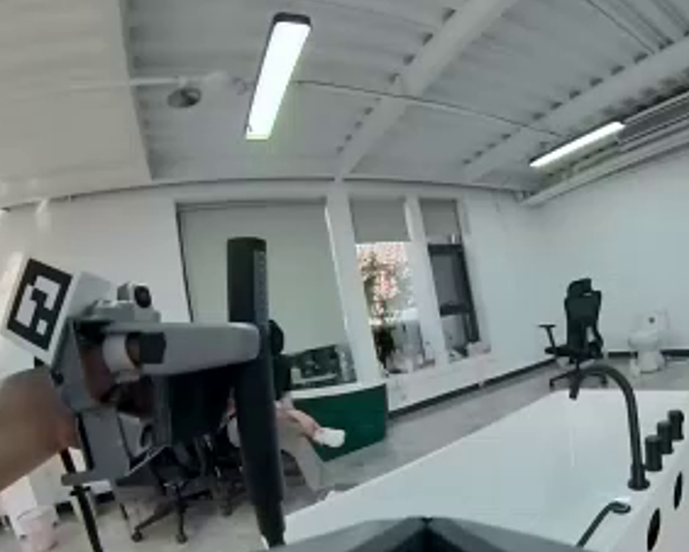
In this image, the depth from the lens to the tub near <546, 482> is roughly 1.19 metres.
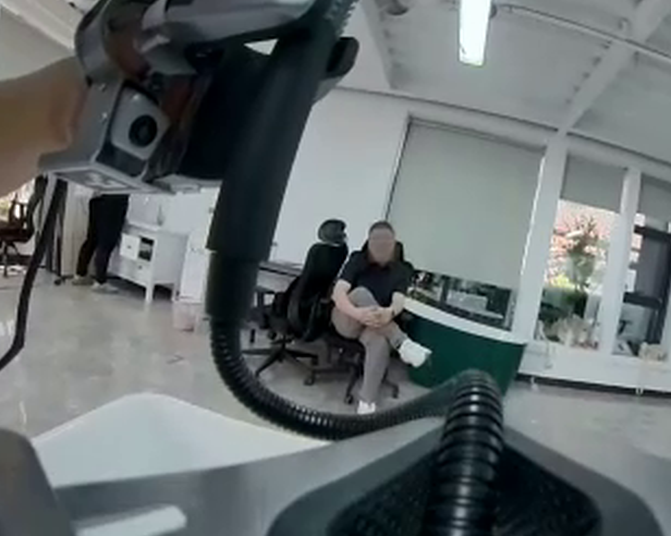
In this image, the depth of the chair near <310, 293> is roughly 2.37 metres.
